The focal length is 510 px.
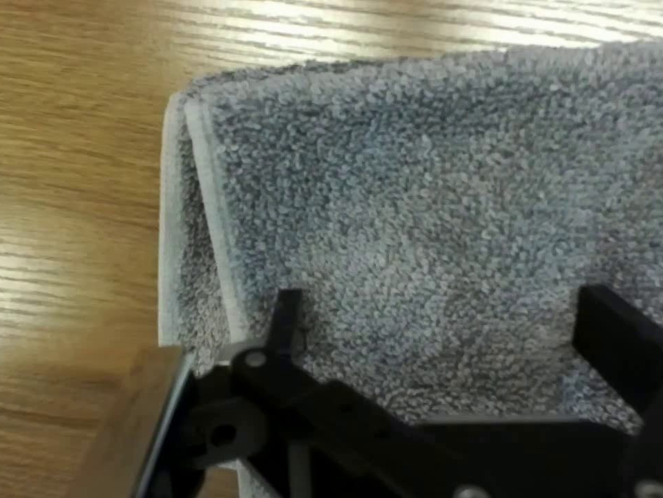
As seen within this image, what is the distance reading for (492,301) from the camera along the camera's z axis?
161 millimetres

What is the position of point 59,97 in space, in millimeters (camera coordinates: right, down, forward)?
(-95, -53, 183)

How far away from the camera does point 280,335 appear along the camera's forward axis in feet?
0.410

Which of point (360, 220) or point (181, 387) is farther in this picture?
point (360, 220)

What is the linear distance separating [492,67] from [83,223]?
0.485 feet

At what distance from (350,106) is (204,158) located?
46 mm

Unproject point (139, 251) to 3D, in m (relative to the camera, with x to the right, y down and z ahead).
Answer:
(-0.068, 0.001, 0.184)

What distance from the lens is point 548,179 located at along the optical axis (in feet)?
0.510

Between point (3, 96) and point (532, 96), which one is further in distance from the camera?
point (3, 96)

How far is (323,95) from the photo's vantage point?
14.9 centimetres

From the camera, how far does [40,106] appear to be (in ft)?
0.606

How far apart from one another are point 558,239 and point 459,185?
0.037 metres

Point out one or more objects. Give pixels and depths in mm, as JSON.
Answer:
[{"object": "towel", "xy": [467, 187], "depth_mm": 156}]

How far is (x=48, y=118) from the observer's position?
184mm

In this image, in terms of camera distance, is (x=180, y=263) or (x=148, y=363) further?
(x=180, y=263)

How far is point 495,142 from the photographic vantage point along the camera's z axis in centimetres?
15.3

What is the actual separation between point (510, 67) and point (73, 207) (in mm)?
154

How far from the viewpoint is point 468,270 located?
0.524 ft
